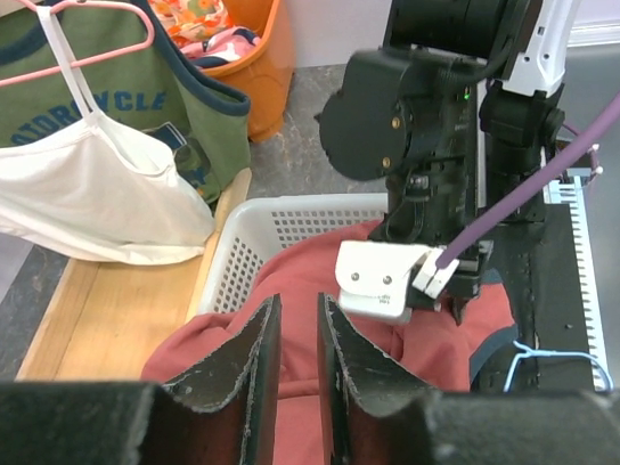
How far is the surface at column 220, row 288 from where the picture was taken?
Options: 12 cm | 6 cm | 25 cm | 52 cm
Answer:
52 cm
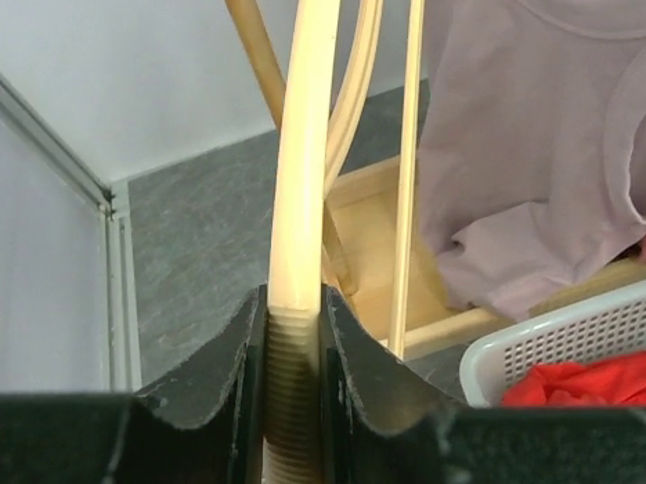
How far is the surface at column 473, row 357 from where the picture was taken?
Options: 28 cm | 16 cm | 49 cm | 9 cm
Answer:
49 cm
